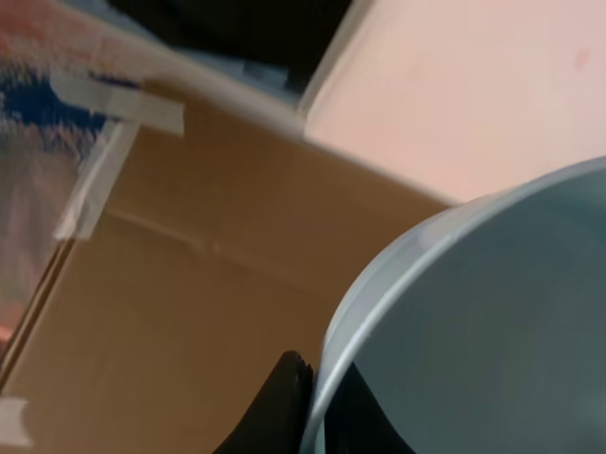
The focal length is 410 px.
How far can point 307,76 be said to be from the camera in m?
0.63

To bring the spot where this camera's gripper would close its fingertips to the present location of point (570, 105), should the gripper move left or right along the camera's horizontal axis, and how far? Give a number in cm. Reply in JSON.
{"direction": "right", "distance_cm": 28.8}

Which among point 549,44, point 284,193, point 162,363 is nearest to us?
point 549,44

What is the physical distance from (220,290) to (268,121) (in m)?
0.28

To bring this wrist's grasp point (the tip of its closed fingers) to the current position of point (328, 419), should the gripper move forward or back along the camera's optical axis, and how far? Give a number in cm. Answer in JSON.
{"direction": "back", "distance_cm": 2.4}

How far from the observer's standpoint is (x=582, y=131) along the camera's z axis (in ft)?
1.52

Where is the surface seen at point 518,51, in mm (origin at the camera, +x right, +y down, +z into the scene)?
(212, -173, 397)

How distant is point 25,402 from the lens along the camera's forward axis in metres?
0.49

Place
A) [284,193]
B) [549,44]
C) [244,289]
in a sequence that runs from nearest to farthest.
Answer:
[549,44] → [244,289] → [284,193]

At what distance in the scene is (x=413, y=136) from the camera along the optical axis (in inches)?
22.74

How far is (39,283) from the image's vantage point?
1.725 feet

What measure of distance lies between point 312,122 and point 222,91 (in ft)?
0.50

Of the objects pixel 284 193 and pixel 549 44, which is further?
pixel 284 193

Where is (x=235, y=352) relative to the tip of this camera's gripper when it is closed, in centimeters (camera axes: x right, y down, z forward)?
(-9.4, 14.0, 47.4)

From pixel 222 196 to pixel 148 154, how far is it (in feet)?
0.40

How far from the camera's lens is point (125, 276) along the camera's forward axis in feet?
1.82

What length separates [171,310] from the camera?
1.833 feet

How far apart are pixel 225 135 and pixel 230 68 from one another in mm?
116

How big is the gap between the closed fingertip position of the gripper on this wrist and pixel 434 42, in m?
0.42

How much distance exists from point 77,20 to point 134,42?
0.277 ft

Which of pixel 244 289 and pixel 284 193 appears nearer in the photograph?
pixel 244 289

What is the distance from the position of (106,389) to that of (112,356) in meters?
0.04

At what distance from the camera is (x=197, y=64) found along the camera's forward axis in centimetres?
64.8

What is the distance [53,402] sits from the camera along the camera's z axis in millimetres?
501

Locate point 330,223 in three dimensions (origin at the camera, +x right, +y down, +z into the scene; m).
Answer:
(0.043, -0.005, 0.647)

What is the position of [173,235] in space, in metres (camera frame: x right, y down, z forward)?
(-0.182, 0.012, 0.581)
